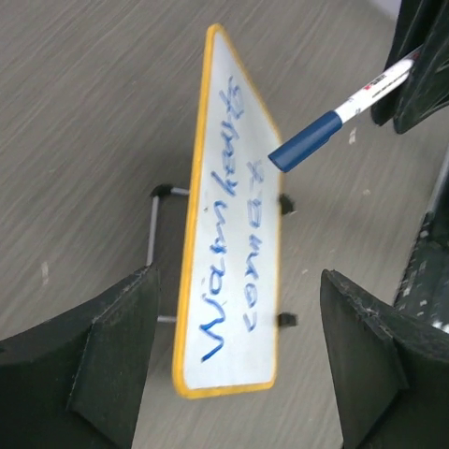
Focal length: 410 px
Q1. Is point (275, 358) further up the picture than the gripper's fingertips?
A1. No.

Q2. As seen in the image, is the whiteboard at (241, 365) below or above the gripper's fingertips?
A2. Below.

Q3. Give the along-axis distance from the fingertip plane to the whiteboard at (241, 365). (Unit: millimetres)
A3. 48 mm.

